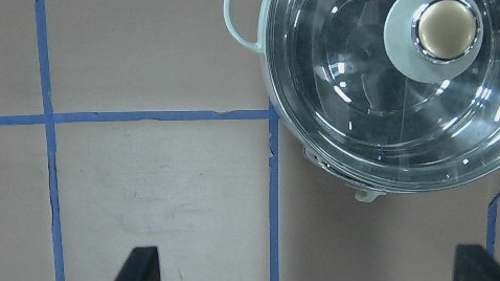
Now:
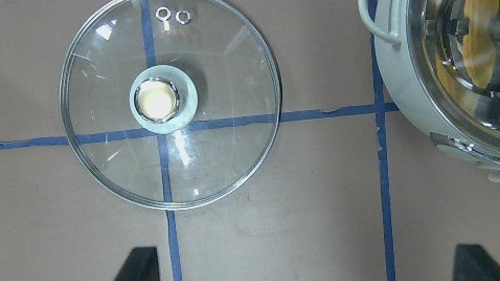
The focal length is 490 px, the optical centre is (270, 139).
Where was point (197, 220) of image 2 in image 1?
[81, 213]
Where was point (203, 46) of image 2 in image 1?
[96, 36]
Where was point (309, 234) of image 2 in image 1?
[194, 235]
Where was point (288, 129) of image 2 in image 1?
[179, 128]
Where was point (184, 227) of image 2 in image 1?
[68, 218]
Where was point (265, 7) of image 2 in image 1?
[162, 2]
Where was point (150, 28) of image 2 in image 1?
[42, 13]
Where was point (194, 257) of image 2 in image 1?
[77, 249]
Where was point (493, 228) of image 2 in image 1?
[379, 243]
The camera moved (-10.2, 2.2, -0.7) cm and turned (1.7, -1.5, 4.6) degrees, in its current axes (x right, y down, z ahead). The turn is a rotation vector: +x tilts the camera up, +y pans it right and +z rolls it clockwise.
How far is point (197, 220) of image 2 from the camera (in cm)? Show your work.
Same point in image 1: (81, 213)
Lens distortion: small
With the camera's turn undone = (81, 213) rotated by (-1.7, 1.5, -4.6) degrees = (102, 242)
Parallax in x = 102 - 197 = -95 px
Pixels from centre = 102 - 270 = -168 px
Depth = (focal length * move right - pixels from centre * move ahead) / parallax = (490 * (-10.2) - (-168) * (-0.7)) / (-95) = (-4998 - 117.6) / (-95) = -5115.6 / (-95) = 53.8 cm
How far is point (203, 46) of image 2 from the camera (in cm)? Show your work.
Same point in image 1: (96, 36)
Lens distortion: small
With the camera's turn undone = (96, 36) rotated by (-1.7, 1.5, -4.6) degrees = (104, 65)
Parallax in x = 104 - 203 = -99 px
Pixels from centre = 104 - 270 = -166 px
Depth = (focal length * move right - pixels from centre * move ahead) / parallax = (490 * (-10.2) - (-166) * (-0.7)) / (-99) = (-4998 - 116.2) / (-99) = -5114.2 / (-99) = 51.7 cm
